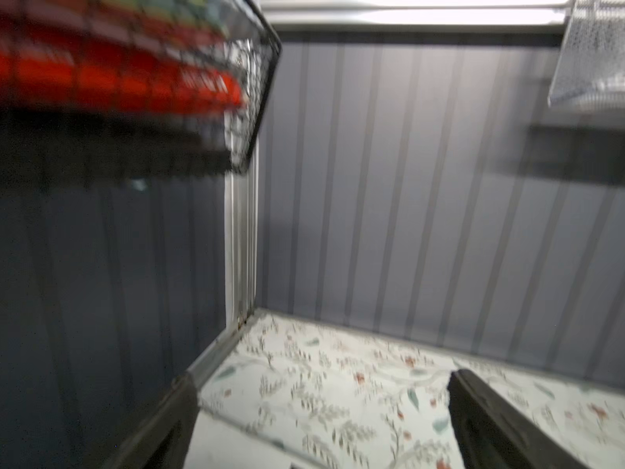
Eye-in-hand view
Report the depth value at point 616,207. Measure in cm. It's 35.4 cm away.
Let me know the depth of point 120,430. Measure in cm. Its depth is about 6.9 cm.
Is point 291,264 more than 110 cm from where the picture was taken? Yes or no? no
